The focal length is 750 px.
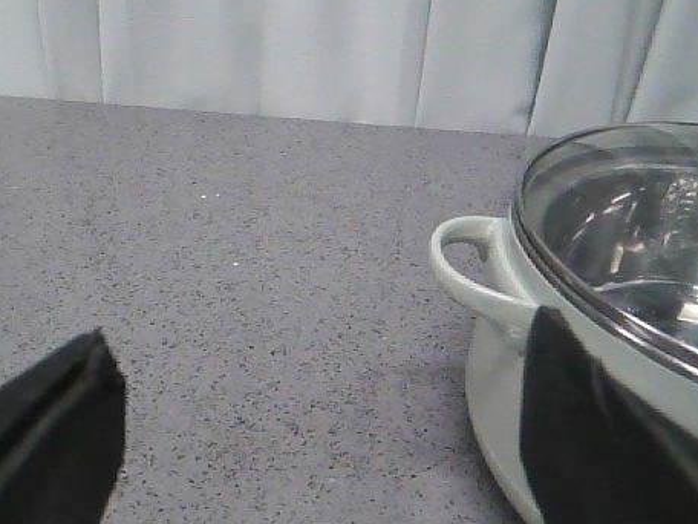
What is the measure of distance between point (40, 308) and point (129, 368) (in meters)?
0.09

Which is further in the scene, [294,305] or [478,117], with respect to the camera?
[478,117]

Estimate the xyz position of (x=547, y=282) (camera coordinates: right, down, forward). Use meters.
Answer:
(0.079, 0.008, 0.300)

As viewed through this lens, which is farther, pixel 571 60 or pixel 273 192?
pixel 571 60

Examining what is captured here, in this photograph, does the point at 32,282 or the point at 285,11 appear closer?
the point at 32,282

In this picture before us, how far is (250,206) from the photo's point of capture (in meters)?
0.61

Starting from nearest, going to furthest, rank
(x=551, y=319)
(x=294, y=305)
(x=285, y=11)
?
(x=551, y=319), (x=294, y=305), (x=285, y=11)

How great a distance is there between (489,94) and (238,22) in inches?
10.18

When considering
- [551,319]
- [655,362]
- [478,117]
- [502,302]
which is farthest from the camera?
[478,117]

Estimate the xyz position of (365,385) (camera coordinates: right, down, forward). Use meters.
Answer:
(0.009, 0.070, 0.434)

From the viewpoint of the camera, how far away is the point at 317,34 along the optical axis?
72.5 cm

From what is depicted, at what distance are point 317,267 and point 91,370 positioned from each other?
438 millimetres

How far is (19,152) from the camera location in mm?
655

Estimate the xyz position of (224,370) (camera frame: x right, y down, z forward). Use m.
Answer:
(-0.072, 0.062, 0.437)

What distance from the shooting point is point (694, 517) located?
7.8 cm

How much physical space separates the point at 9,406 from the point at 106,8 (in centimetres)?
69.8

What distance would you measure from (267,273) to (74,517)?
1.416 ft

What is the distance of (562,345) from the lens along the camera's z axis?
10.8 cm

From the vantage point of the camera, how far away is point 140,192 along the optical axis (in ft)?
2.00

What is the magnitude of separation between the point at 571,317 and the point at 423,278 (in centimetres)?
25.0

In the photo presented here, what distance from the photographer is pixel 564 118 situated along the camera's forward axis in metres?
0.76

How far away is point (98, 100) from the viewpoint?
2.490ft

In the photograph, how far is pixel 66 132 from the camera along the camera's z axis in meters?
0.70
